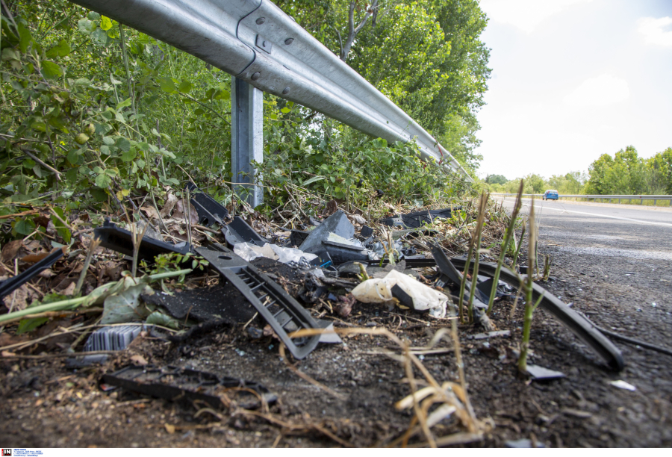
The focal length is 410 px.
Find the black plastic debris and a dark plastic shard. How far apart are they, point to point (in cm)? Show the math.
Black plastic debris: at (559, 314), depth ~ 67.3 cm
Dark plastic shard: at (187, 384), depth ~ 55.7 cm
Difference across the image ~ 57.1 cm
Depth difference = 67.3 - 55.7 = 11.6 cm
Straight-line distance = sqrt(difference across the image**2 + depth difference**2) = sqrt(57.1**2 + 11.6**2) = 58.3 cm
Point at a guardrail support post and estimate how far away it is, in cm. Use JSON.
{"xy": [246, 139], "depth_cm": 155.1}
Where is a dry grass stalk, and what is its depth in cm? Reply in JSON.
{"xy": [415, 397], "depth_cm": 42.2}
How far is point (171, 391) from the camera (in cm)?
54.0
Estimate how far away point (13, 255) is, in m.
0.850
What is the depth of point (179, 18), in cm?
111.0
